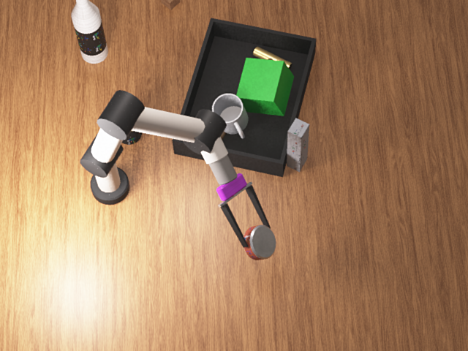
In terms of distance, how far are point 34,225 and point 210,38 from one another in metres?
0.71

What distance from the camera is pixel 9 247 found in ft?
9.58

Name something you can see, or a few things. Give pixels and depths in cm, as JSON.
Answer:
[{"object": "mug", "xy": [231, 113], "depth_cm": 303.3}]

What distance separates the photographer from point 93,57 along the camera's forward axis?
3139 millimetres

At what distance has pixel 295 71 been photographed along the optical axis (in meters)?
3.14

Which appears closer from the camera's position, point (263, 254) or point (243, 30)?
point (263, 254)

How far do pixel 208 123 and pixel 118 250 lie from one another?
1.483 ft

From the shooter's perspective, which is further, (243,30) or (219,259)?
(243,30)

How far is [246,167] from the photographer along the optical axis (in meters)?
2.99

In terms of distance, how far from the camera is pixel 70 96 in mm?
3122

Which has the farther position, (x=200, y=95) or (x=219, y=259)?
(x=200, y=95)

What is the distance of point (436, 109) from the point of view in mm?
3073

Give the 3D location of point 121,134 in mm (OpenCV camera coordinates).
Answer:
(-253, -91, 2539)

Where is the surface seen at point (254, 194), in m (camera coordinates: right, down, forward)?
(0.050, 0.046, 2.783)

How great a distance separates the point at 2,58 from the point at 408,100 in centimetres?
114.2

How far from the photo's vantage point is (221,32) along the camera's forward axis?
3.17 m

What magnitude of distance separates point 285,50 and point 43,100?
2.258ft

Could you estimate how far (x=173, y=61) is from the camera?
3165 millimetres
